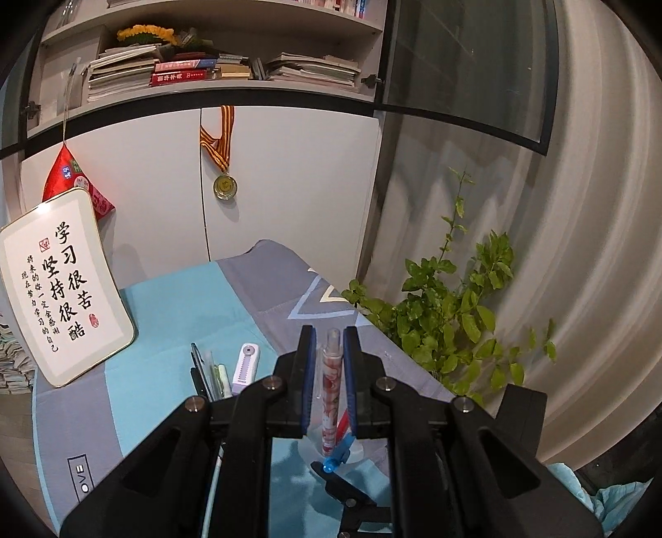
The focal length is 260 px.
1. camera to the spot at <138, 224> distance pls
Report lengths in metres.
About 0.473 metres from the camera.
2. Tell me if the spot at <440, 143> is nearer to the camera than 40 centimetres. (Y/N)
N
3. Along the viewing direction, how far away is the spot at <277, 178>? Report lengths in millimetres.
626 millimetres from the camera.
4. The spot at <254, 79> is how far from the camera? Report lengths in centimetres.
Roughly 57.8 centimetres.
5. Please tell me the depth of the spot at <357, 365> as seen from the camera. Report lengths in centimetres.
Roughly 8.8 centimetres.
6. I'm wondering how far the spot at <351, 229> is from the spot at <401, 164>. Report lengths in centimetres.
Looks like 28.7 centimetres.
